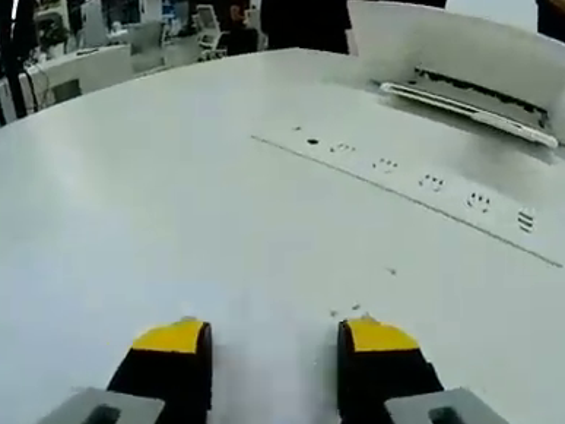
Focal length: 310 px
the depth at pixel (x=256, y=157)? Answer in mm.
258 mm.

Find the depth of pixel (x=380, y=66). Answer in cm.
46 cm.

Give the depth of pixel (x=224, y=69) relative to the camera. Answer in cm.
60 cm.

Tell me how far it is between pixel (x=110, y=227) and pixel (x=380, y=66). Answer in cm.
47 cm.

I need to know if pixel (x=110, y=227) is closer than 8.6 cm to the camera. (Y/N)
N.

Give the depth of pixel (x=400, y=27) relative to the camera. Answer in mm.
382 mm.

